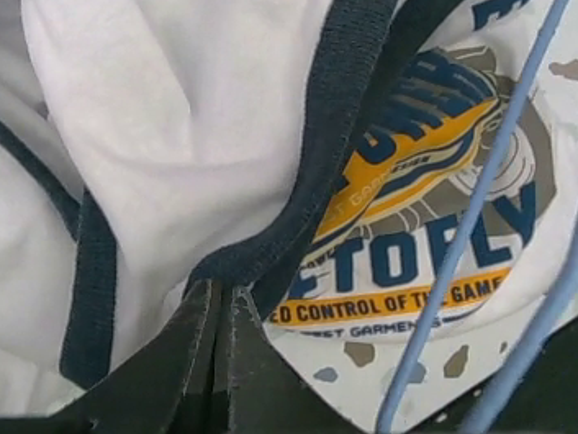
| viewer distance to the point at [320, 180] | 161 millimeters |
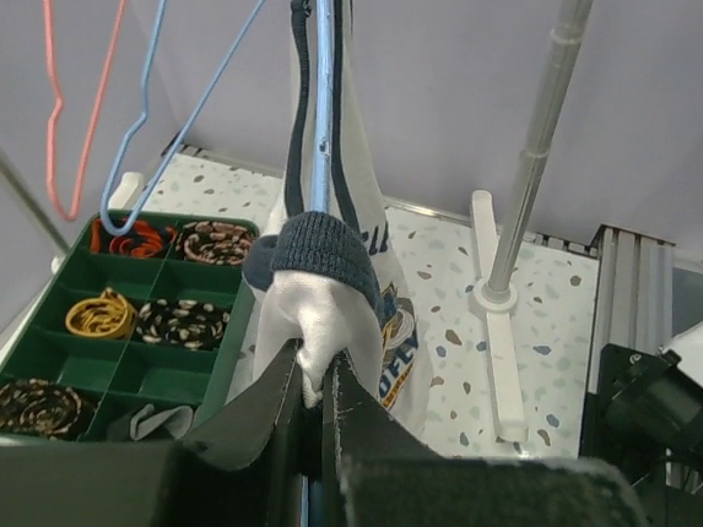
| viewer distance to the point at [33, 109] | 599 millimeters |
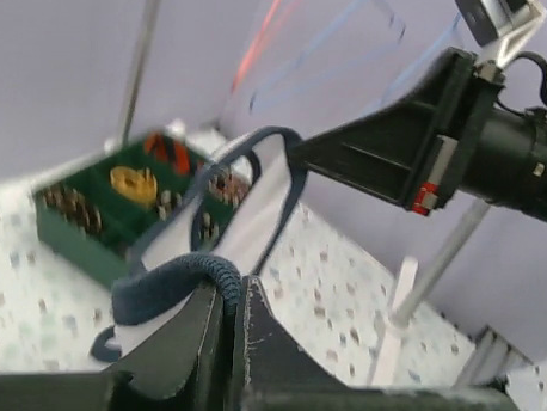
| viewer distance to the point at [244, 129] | 1103 millimeters |
